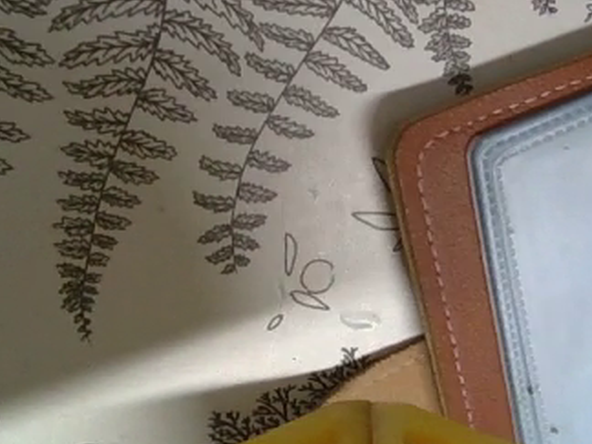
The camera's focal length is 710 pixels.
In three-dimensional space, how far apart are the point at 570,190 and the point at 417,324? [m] 0.035
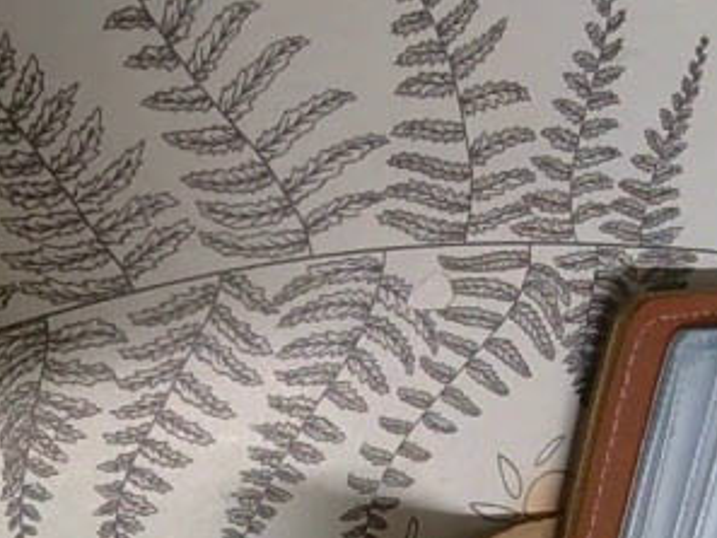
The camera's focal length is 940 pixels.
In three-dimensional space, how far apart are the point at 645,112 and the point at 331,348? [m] 0.060
